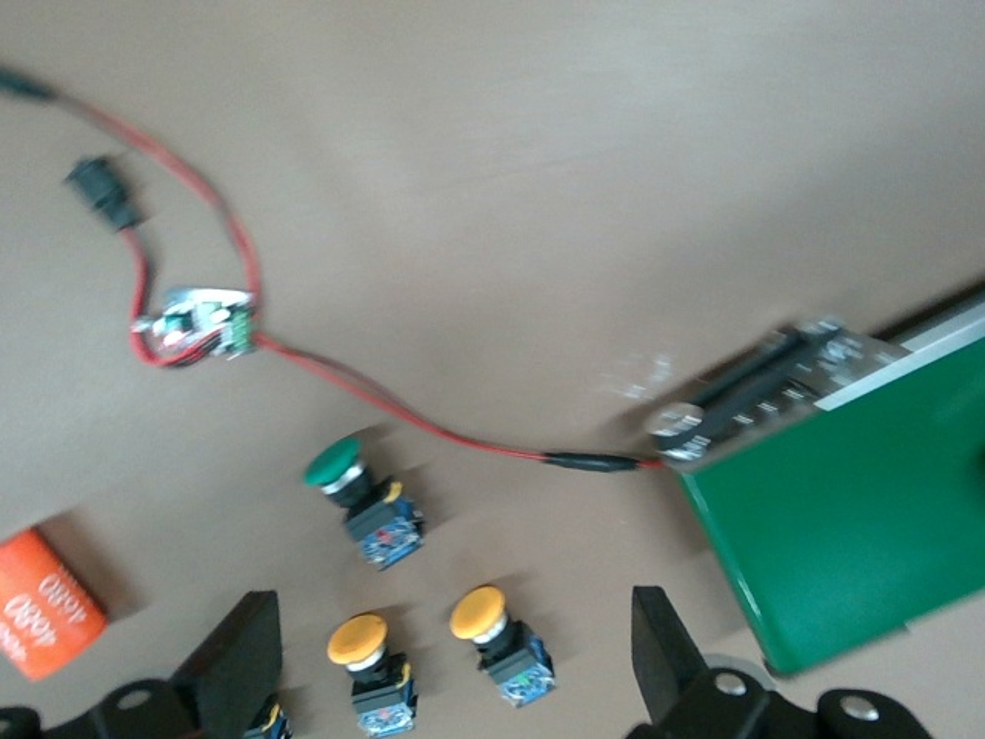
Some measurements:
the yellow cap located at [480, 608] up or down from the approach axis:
down
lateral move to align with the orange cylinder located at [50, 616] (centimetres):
left: 26.2
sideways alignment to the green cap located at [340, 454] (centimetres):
left: 8.2
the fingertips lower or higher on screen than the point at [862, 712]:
higher
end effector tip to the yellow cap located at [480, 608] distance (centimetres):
23.7
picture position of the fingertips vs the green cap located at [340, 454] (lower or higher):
lower
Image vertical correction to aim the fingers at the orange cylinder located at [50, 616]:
down
